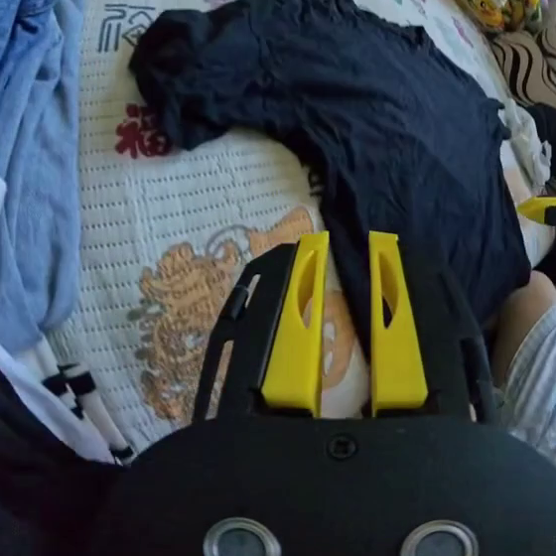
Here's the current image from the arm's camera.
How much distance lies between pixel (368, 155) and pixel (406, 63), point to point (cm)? 25 cm
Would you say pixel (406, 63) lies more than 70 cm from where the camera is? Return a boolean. False
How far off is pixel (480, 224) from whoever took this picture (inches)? 15 in
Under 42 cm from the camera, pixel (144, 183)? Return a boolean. True
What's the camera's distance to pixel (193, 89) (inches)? 8 in
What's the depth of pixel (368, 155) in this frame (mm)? 292 mm
